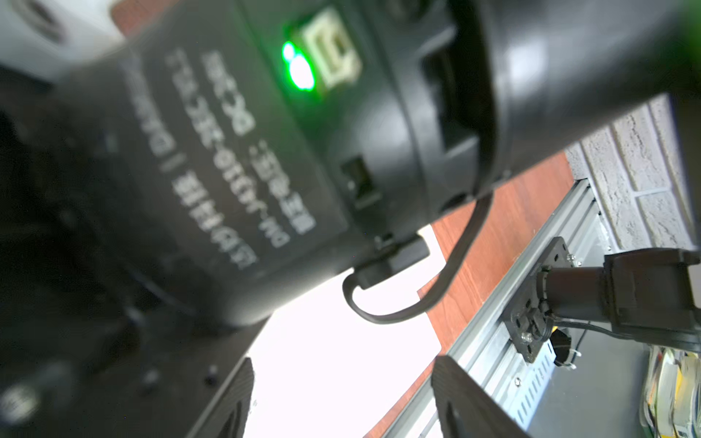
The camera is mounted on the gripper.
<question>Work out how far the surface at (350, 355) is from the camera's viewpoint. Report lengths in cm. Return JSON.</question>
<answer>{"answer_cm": 19.5}</answer>
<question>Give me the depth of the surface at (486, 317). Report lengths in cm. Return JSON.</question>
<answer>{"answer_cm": 28.3}</answer>
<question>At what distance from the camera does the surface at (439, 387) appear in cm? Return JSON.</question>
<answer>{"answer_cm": 8.8}</answer>
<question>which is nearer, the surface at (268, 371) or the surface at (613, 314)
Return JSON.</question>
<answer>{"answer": "surface at (268, 371)"}</answer>
